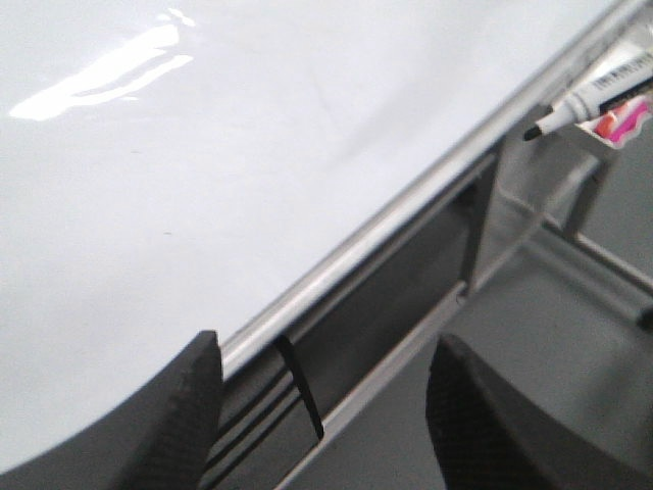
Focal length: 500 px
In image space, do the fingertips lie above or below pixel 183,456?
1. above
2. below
1. above

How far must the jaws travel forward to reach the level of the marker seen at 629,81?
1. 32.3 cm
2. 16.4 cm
1. 32.3 cm

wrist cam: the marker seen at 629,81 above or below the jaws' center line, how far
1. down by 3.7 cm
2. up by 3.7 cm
2. up by 3.7 cm

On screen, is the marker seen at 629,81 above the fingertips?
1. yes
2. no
1. yes

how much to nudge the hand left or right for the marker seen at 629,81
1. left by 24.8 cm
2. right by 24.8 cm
2. right by 24.8 cm

